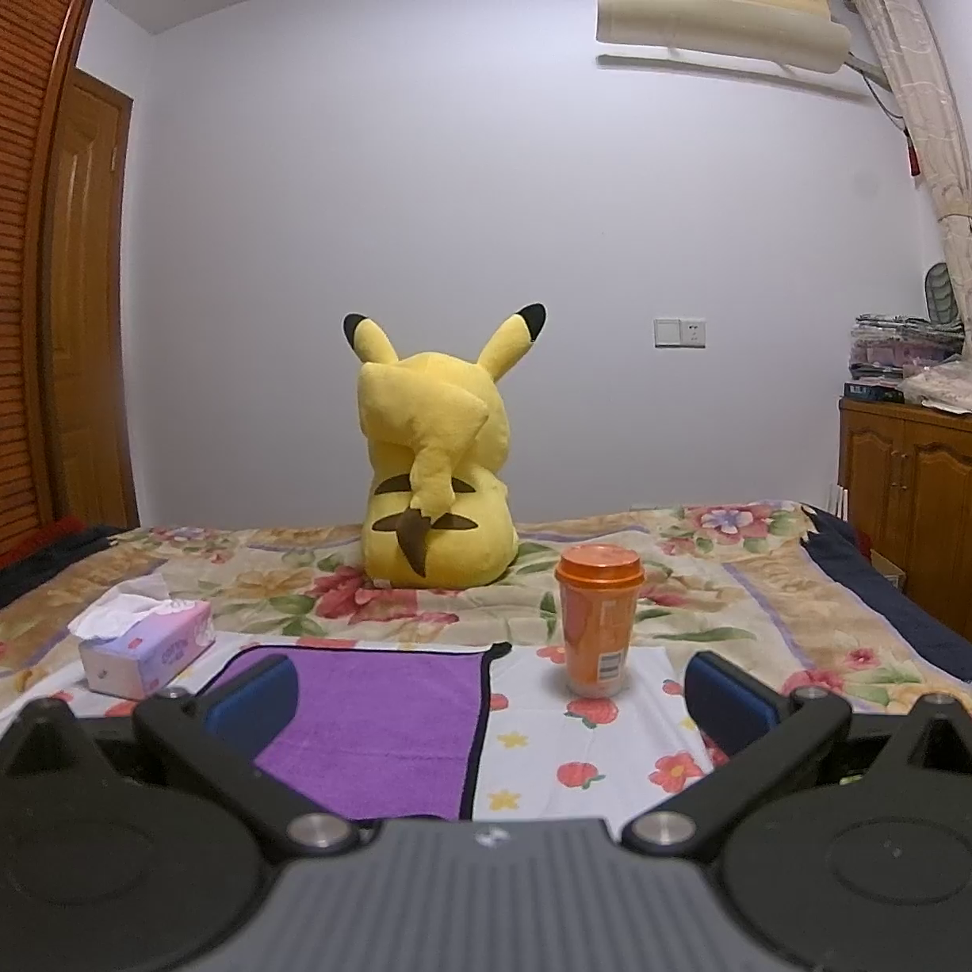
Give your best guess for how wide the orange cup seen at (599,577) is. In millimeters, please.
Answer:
~64 millimeters
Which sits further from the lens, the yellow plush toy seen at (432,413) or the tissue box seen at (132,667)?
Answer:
The yellow plush toy
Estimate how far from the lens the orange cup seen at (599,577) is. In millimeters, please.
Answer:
~495 millimeters
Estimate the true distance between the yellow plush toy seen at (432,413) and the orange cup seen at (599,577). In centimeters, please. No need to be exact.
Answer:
~40 centimeters
